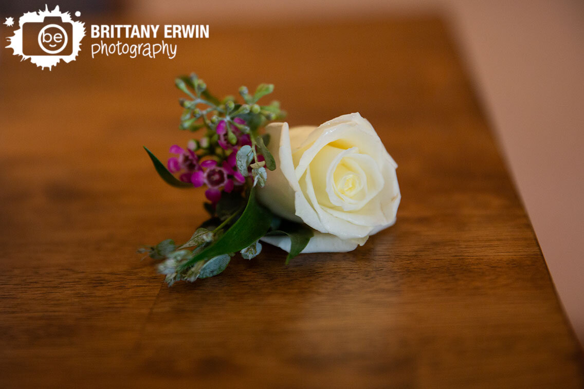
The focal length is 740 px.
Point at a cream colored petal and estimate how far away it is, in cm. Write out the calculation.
Position in the image: (288, 186)
Endpoints: (269, 125), (296, 221)
Size in pixels = sqrt((296 - 269)^2 + (221 - 125)^2) = 100 px
Actual size ≈ 3.7 cm
Depth = focal length * actual size / size in pixels = 740 * 3.7 / 100 = 27.4 cm
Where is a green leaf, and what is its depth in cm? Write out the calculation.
Position in the image: (238, 232)
Endpoints: (182, 269), (267, 210)
Size in pixels = sqrt((267 - 182)^2 + (269 - 210)^2) = 103 px
Actual size ≈ 3.8 cm
Depth = focal length * actual size / size in pixels = 740 * 3.8 / 103 = 27.3 cm
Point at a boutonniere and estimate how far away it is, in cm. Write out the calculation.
Position in the image: (271, 182)
Endpoints: (164, 180), (396, 182)
Size in pixels = sqrt((396 - 164)^2 + (182 - 180)^2) = 232 px
Actual size ≈ 8.7 cm
Depth = focal length * actual size / size in pixels = 740 * 8.7 / 232 = 27.7 cm
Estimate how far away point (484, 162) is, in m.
0.364
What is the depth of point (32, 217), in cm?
33.7
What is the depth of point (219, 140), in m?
0.294
